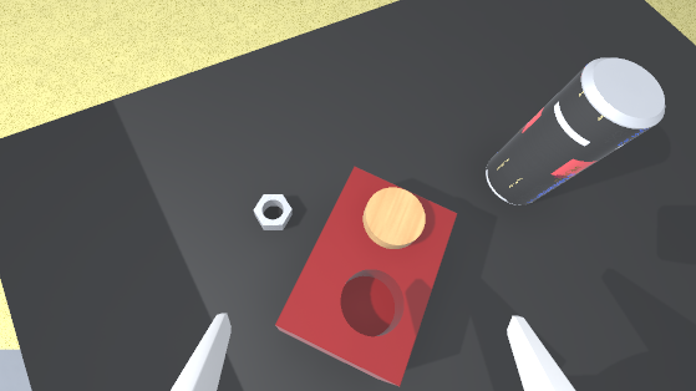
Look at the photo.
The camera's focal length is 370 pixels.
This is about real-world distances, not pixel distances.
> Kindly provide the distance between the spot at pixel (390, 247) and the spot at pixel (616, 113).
15.3 centimeters
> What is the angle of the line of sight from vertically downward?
24°
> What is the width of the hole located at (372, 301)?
3.9 centimeters
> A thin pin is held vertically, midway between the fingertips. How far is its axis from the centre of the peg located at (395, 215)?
7.8 centimeters
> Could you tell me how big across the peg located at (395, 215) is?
3.9 centimeters
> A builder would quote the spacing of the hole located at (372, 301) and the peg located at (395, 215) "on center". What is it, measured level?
5.4 centimeters
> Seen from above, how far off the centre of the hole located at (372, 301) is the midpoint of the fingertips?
2.8 centimeters
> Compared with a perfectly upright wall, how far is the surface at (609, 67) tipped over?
90°
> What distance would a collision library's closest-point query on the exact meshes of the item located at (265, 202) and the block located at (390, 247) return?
3.3 centimeters
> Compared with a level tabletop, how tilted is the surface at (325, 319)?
0°
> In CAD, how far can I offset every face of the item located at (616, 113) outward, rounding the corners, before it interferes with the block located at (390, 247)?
7.8 centimeters
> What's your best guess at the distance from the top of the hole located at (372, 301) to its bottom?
2.3 centimeters
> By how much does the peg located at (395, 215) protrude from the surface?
1.0 centimeters
